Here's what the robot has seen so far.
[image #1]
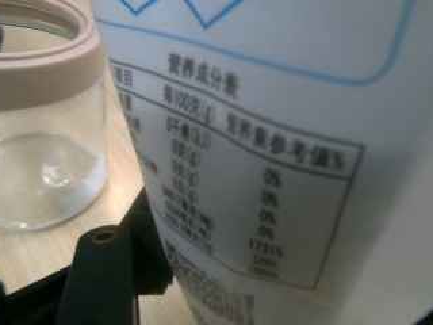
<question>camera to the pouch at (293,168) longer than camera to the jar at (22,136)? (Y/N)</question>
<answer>N.</answer>
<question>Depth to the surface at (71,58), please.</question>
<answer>11.1 cm.</answer>
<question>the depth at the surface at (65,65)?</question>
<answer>11.0 cm.</answer>
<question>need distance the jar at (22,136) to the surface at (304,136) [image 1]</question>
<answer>11.6 cm.</answer>
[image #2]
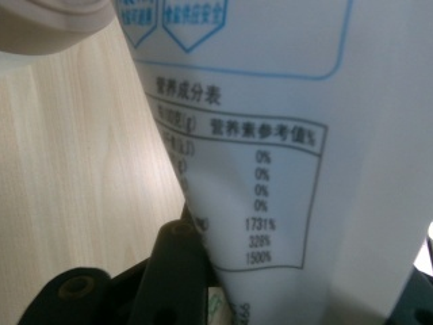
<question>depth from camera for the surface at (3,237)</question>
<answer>13.4 cm.</answer>
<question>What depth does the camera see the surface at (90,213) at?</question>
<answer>18.2 cm.</answer>
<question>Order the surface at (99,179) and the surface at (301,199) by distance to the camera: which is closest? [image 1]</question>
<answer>The surface at (301,199).</answer>
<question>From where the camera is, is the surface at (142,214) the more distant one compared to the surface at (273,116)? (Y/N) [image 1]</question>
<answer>Y.</answer>
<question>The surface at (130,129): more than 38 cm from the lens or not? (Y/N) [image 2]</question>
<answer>N.</answer>
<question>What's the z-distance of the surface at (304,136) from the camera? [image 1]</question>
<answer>4.1 cm.</answer>
